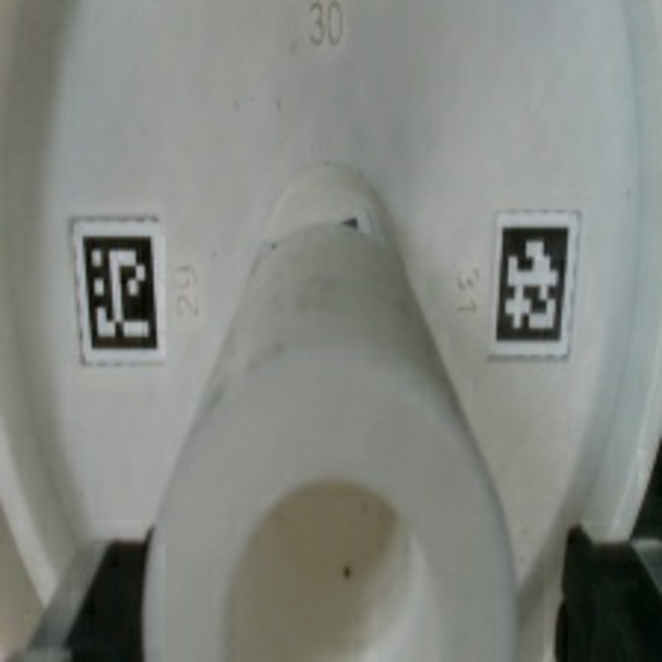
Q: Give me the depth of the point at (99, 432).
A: Roughly 15.0 centimetres from the viewpoint.
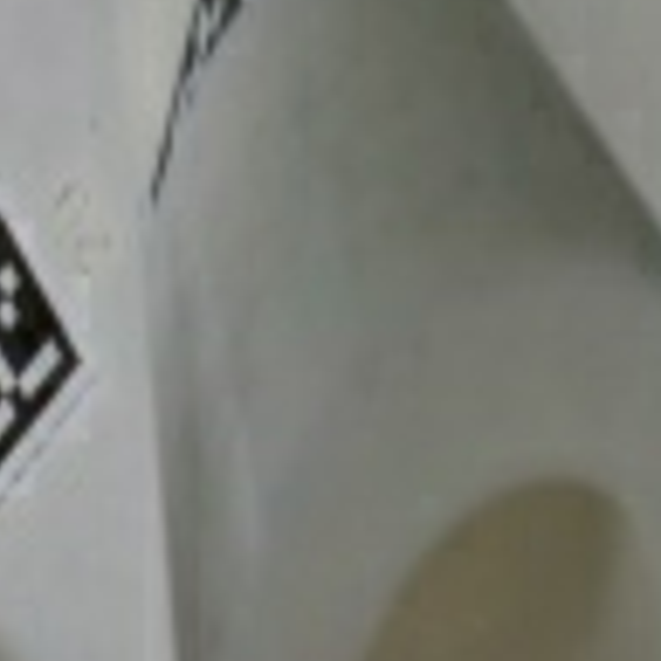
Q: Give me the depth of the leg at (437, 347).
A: Roughly 6.7 centimetres from the viewpoint.
